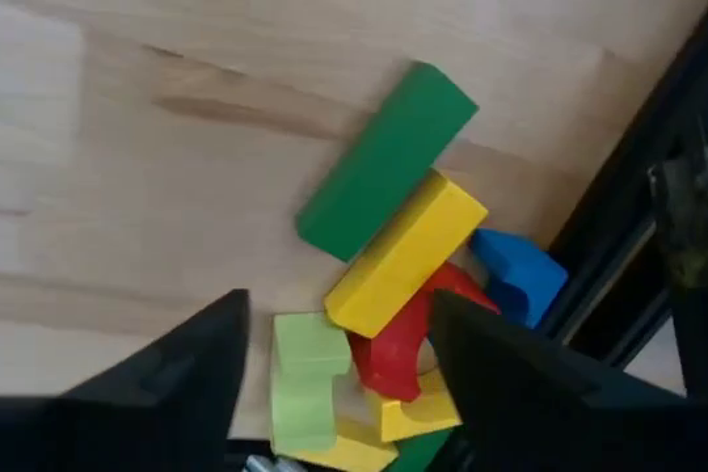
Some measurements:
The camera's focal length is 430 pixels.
- If the frame rail at pixel <623, 223> were turned to face the blocks at pixel <393, 295>, would it be facing to the left or right in the photo?
- Left
- To get closer to the frame rail at pixel <623, 223>, which way should the gripper slide sideways in the camera's view, right or left?
- Right
- Trimming the picture strip by strip from its top, does the blocks at pixel <393, 295> survive longer than the frame rail at pixel <623, 223>?
- Yes
